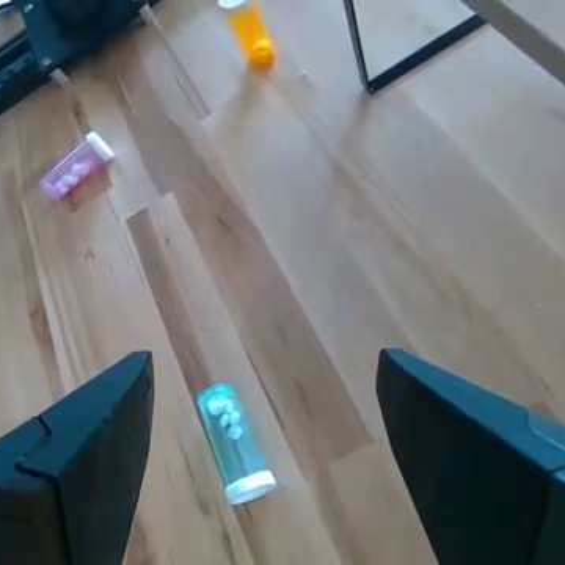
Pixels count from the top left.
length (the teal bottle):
6.7 centimetres
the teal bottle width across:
2.6 centimetres
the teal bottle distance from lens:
28.7 centimetres
